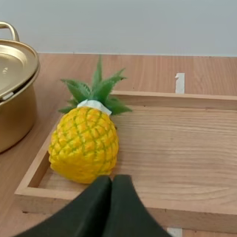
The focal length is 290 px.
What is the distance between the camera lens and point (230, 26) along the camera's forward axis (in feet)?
1.382

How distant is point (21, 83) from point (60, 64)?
198 millimetres

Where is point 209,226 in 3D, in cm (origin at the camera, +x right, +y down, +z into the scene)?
(7.2, 8.5, 22.2)

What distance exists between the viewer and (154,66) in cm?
44.8

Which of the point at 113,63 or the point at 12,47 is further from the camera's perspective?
the point at 113,63

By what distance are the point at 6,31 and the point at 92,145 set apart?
37.1 centimetres

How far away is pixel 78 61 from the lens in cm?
48.5

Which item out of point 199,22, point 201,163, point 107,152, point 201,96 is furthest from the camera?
point 199,22

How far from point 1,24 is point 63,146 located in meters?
0.242

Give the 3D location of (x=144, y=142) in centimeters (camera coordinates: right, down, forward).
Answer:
(2.8, 2.5, 30.1)

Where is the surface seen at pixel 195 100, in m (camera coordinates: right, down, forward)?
(0.091, -0.021, 0.333)

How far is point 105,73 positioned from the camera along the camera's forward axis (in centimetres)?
44.3

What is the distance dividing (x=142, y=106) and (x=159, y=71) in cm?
10.7

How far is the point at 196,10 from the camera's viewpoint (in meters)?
0.418

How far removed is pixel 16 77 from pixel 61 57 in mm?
201

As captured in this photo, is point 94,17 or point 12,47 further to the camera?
point 94,17

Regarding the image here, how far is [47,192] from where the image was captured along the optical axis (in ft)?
0.803

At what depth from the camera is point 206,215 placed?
0.216 meters

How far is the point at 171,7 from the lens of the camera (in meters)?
0.424

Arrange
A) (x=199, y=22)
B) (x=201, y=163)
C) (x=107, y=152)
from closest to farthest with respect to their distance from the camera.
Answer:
(x=107, y=152), (x=201, y=163), (x=199, y=22)

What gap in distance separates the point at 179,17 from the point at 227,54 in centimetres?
10.2

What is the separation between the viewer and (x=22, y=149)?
1.066ft

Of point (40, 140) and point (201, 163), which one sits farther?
point (40, 140)
